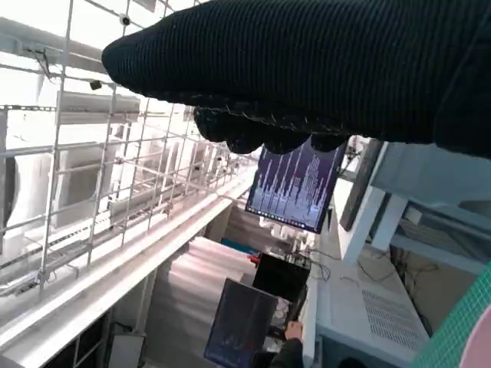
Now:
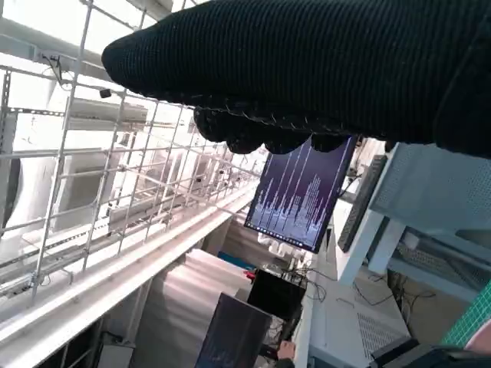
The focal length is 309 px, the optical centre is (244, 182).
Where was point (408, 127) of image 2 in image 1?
on the gripper
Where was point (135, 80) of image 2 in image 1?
on the gripper
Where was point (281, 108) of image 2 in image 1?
on the gripper
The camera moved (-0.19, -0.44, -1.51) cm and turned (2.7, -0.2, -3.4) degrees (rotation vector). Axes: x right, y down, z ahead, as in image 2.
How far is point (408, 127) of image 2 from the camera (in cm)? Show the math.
In image 1: it moves with the camera, so can't triangulate
Estimated depth ≈ 5.7 cm
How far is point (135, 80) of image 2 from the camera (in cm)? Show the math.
In image 1: it moves with the camera, so can't triangulate
Estimated depth ≈ 7.7 cm
